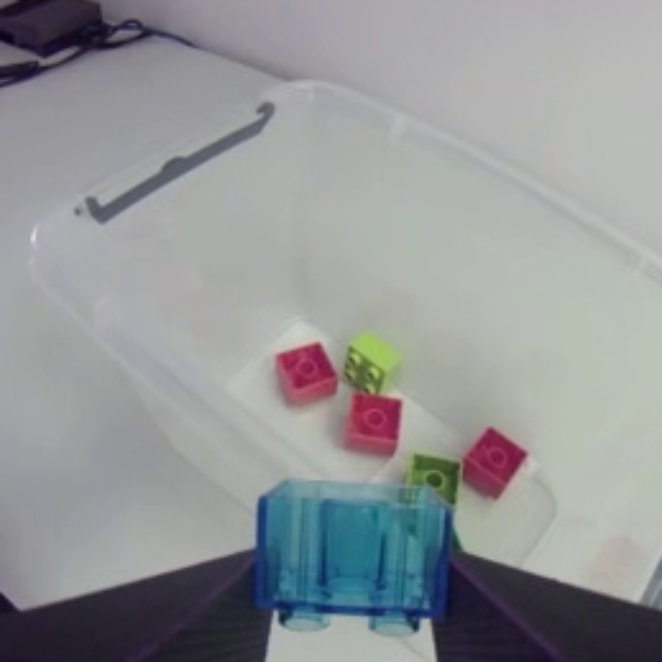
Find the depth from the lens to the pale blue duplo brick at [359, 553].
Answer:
About 9.4 centimeters.
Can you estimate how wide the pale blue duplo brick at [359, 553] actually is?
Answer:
About 2.2 centimeters.
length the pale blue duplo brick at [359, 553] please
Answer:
About 3.2 centimeters.
